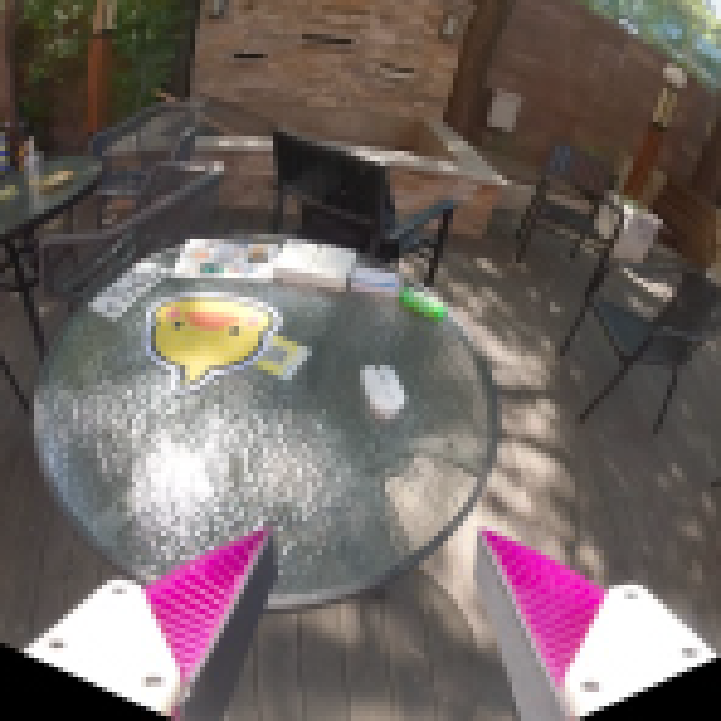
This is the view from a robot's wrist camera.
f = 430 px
- Q: distance between the yellow-green mat at 211,328 and the spot at 51,606? (in meters)
- 1.03m
- Camera-to-brick wall at 333,31 range? (in meters)
- 3.16m
- Under 0.6m from the camera, the spot at 591,523?
- nope
- Need to know the nearer one: the spot at 133,294 or the black chair at 333,187.
- the spot at 133,294
- What depth would a depth sensor at the camera report for the yellow-green mat at 211,328? (in meters)
- 0.71m
